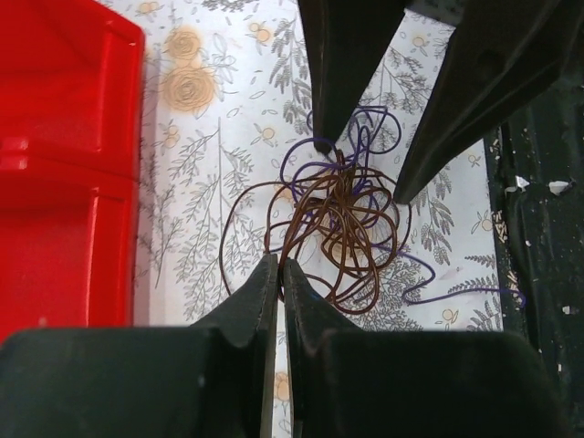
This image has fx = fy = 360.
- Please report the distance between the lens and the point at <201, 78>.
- Roughly 29.1 cm from the viewpoint.
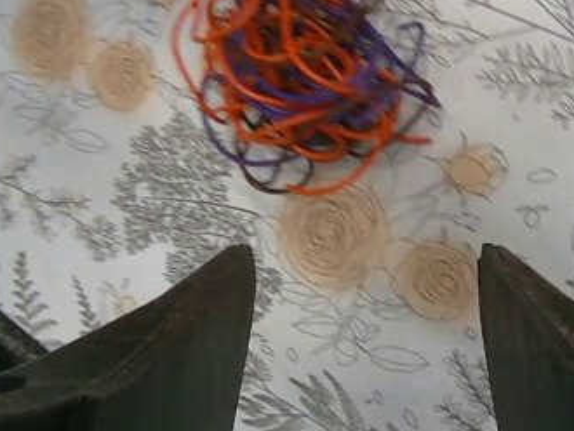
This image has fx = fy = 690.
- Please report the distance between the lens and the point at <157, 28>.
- Roughly 26.7 cm from the viewpoint.
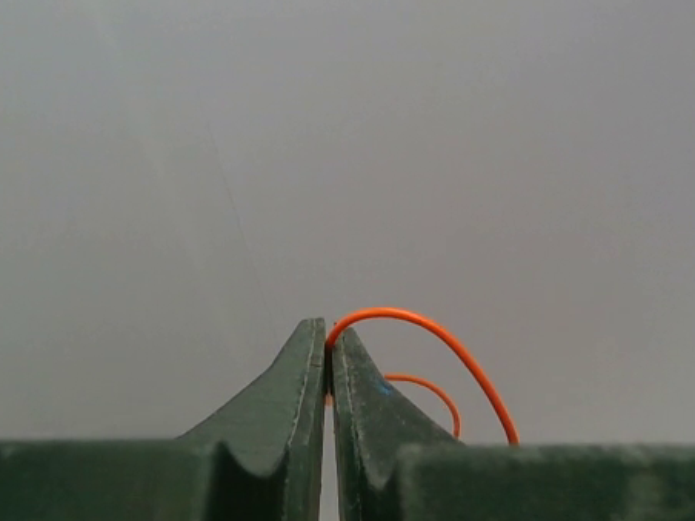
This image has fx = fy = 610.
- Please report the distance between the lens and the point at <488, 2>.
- Roughly 39.1 cm from the viewpoint.
